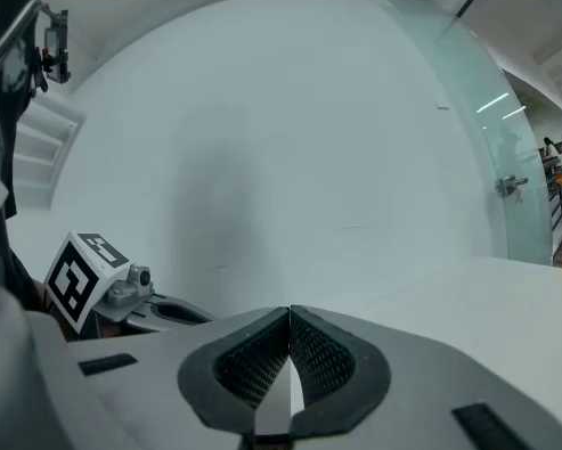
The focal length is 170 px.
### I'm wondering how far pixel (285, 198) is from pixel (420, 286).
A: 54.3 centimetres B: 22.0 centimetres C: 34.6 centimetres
A

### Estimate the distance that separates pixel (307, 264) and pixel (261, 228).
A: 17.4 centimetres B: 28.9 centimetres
A

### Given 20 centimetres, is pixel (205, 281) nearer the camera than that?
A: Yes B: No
B

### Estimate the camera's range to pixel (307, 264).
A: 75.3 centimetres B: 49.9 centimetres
B

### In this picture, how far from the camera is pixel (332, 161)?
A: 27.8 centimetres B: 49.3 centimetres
B

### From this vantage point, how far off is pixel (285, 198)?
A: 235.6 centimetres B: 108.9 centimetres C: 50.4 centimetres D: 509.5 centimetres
C

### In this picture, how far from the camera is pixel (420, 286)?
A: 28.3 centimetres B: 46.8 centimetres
B

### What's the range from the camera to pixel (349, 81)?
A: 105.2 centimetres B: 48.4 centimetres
B

